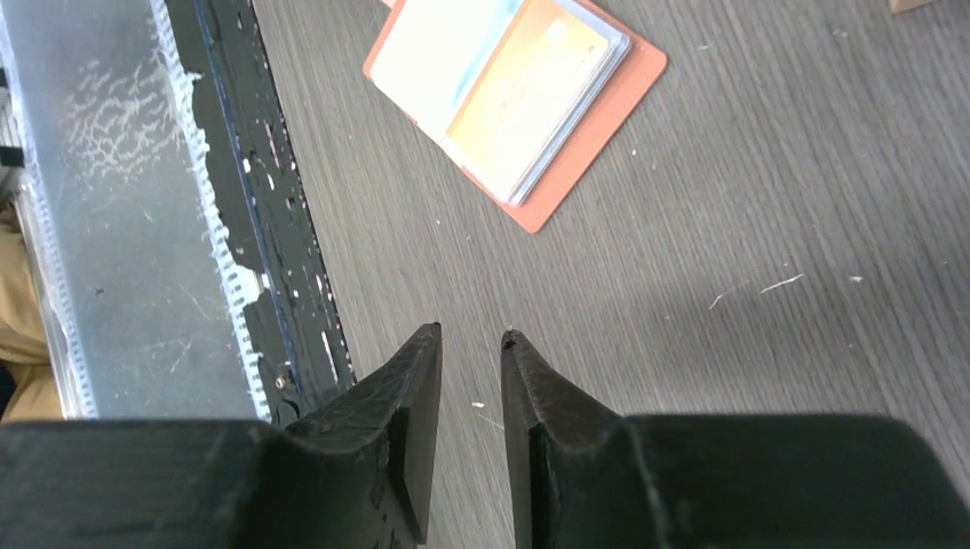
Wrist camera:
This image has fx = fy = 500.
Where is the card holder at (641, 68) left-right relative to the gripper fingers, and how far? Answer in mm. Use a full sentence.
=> The lateral offset of the card holder at (641, 68) from the gripper fingertips is 77 mm to the right.
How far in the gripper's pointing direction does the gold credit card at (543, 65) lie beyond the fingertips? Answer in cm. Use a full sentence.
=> Along the gripper's pointing direction, the gold credit card at (543, 65) lies ahead of the fingertips by 15.0 cm.
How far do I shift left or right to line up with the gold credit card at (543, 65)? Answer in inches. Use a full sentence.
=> The off-center distance of the gold credit card at (543, 65) from the gripper centerline is 1.4 in to the right.
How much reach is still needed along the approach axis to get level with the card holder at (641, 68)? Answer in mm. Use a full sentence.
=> Looking down the gripper's axis, the fingertips are behind the card holder at (641, 68) by 135 mm.
